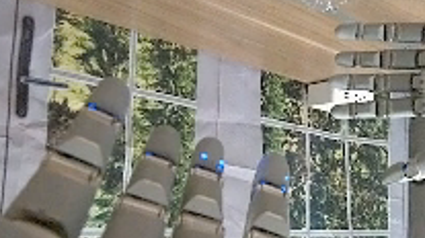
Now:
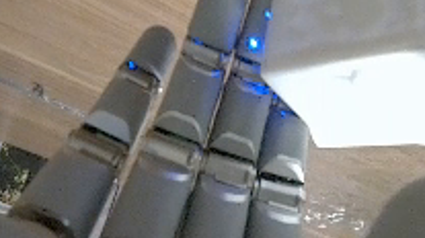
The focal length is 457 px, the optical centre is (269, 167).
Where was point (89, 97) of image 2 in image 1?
out of view
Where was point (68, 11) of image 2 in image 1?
out of view
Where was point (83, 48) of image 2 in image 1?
out of view
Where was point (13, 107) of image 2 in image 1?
out of view
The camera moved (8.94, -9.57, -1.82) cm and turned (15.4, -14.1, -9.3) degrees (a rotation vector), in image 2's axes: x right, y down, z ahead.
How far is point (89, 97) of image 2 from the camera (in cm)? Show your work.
In image 1: out of view, so can't triangulate
Estimated depth ≈ 39.9 cm
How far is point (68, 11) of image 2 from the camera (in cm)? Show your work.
In image 1: out of view, so can't triangulate
Estimated depth ≈ 27.7 cm
